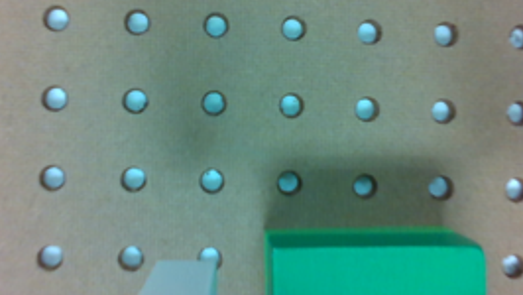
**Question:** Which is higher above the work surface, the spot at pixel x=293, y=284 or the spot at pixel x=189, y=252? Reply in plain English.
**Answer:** The spot at pixel x=293, y=284 is higher.

